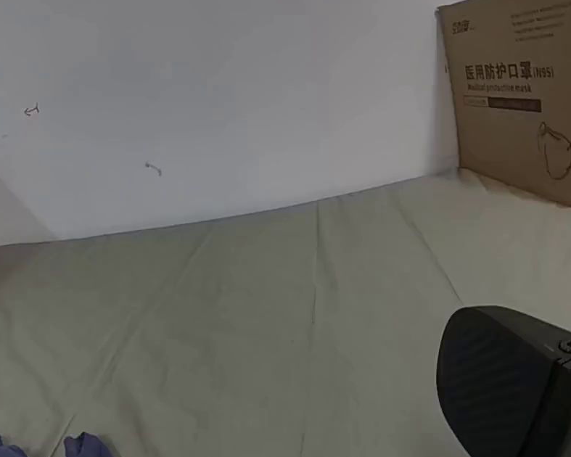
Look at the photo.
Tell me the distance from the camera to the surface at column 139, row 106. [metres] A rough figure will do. about 1.05 metres
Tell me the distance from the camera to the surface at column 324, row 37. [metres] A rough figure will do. about 1.07 metres
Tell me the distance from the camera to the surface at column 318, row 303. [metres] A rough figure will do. about 0.67 metres
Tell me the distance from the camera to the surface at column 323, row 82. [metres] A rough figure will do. about 1.12 metres
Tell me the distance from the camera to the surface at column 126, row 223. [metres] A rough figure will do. about 1.15 metres
